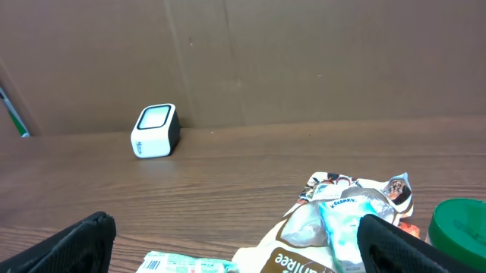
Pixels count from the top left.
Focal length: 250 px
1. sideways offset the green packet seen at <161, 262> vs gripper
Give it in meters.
0.090 left
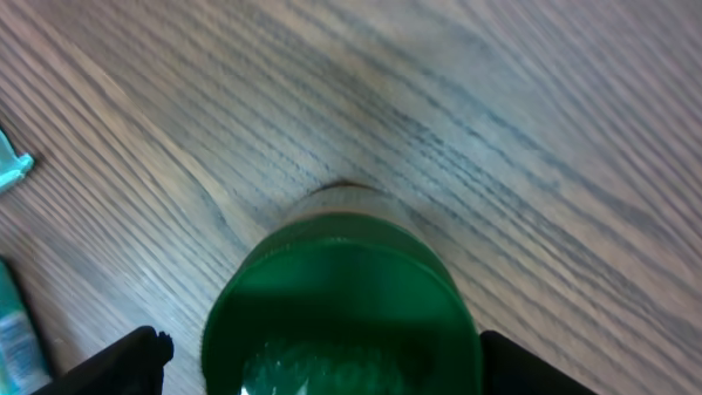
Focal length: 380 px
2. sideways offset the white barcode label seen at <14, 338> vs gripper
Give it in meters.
0.145 left
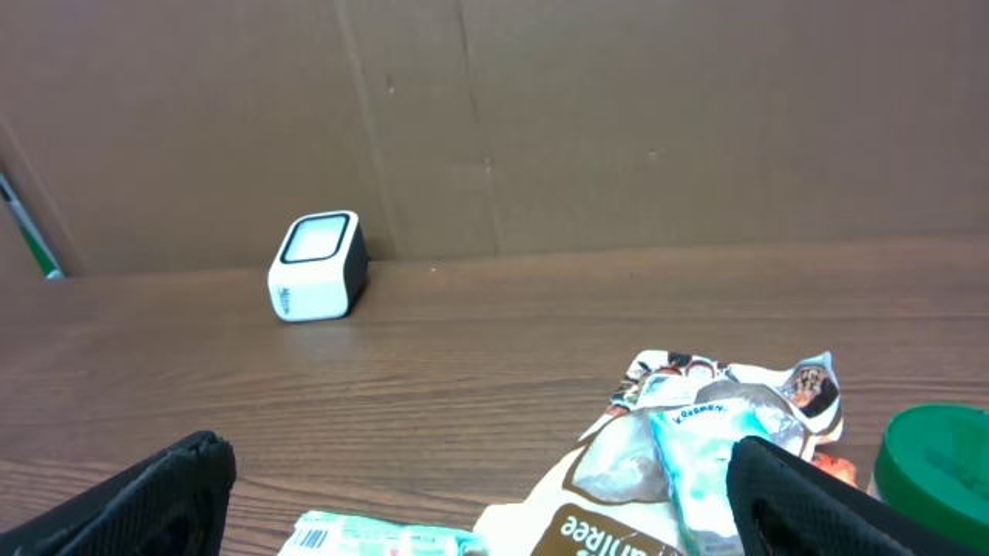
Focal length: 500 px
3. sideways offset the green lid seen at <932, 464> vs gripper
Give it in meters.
0.173 right
